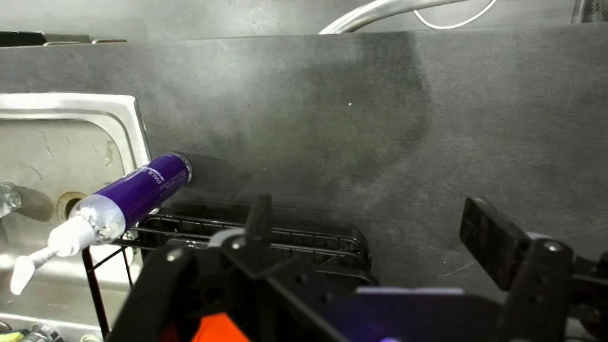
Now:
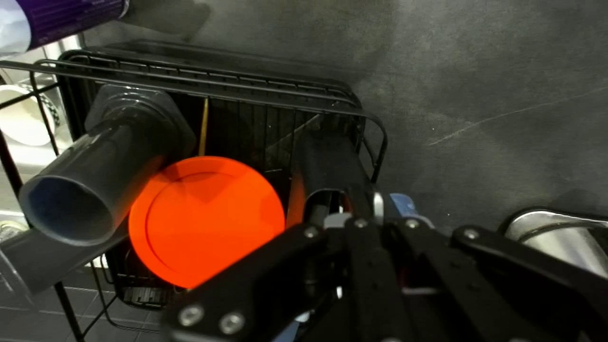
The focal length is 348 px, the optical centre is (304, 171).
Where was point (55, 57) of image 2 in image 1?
hidden
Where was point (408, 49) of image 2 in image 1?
[409, 199]
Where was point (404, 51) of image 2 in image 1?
[406, 200]
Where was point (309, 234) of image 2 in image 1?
on the gripper
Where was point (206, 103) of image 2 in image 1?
hidden
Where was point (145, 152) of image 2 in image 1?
hidden
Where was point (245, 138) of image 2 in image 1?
hidden
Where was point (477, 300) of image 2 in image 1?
on the gripper
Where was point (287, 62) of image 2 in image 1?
[310, 211]
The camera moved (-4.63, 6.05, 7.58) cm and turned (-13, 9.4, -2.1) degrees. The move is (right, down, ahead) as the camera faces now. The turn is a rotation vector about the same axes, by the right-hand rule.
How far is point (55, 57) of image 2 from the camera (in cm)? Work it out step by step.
Same point in image 1: hidden, so can't triangulate
Depth by eye ~ 36.7 cm
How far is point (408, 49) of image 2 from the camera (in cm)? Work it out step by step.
Same point in image 1: (409, 199)
Lens distortion: small
Corrected for the turn = (409, 199) rotated by (13, -9.4, 2.1) degrees = (350, 123)
Parallax in y = 123 - 49 = 74 px
Pixels from centre = 123 - 171 = -48 px
Depth = (focal length * move down - pixels from centre * move ahead) / parallax = (348 * 6.05 - (-48) * 7.58) / 74 = (2105.4 - (-363.84)) / 74 = 2469.24 / 74 = 33.4 cm
